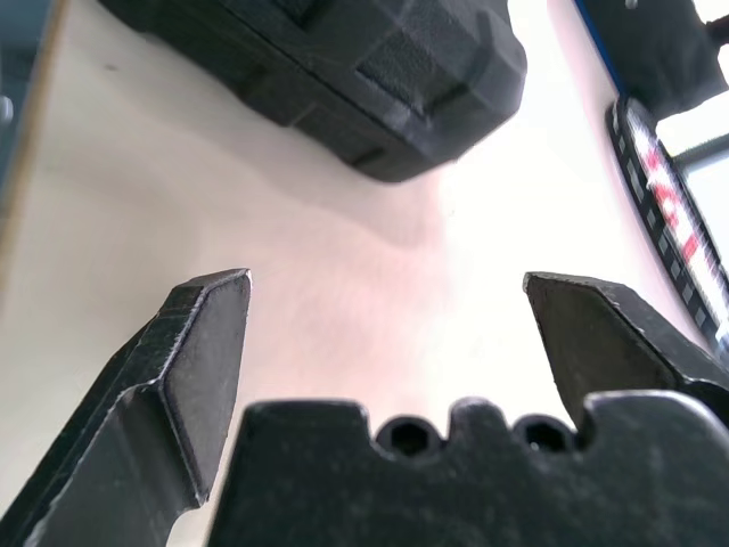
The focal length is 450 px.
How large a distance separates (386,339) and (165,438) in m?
0.096

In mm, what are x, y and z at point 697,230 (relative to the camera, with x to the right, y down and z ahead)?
(366, -43, 484)

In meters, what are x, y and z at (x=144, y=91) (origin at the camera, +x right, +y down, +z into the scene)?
(-0.057, -0.047, 0.118)

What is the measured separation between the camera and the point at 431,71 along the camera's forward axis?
13.0cm

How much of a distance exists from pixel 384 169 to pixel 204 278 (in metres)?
0.095

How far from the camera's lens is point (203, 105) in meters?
0.129

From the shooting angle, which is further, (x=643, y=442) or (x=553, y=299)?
(x=553, y=299)

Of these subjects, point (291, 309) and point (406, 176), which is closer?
point (291, 309)

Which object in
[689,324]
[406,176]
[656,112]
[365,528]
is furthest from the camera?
[656,112]

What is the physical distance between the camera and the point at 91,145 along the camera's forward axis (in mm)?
106

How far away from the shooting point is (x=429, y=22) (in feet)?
0.396

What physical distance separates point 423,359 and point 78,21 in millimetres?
142

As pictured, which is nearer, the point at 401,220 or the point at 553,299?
the point at 553,299

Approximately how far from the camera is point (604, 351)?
0.074 m

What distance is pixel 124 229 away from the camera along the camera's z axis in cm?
10.4

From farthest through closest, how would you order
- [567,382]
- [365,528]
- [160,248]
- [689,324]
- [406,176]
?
1. [689,324]
2. [406,176]
3. [160,248]
4. [567,382]
5. [365,528]

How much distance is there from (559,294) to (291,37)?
0.093 m

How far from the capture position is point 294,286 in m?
0.133

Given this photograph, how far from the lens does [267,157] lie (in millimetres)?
140

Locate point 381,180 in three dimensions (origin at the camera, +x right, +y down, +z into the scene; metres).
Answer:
(0.008, -0.034, 0.172)

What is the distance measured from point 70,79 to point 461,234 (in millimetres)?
153

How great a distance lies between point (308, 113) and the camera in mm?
142

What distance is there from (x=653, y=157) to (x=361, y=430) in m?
0.527
